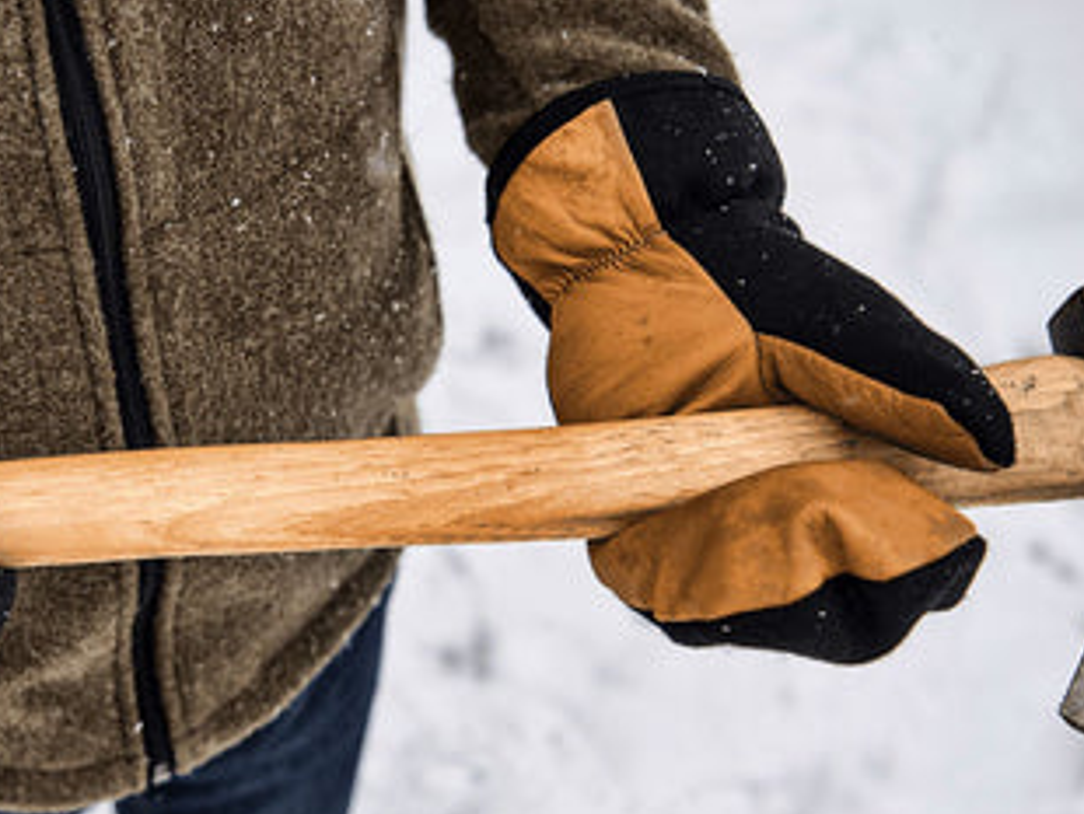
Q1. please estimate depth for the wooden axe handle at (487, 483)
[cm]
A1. 61.6cm

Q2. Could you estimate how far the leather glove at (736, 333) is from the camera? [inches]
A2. 24.4in

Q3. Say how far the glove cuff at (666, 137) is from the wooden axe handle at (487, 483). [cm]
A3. 14.9cm

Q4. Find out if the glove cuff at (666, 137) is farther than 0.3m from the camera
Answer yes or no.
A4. Yes

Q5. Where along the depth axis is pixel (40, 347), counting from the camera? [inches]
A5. 22.9in

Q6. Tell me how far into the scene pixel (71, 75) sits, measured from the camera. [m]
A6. 0.545m

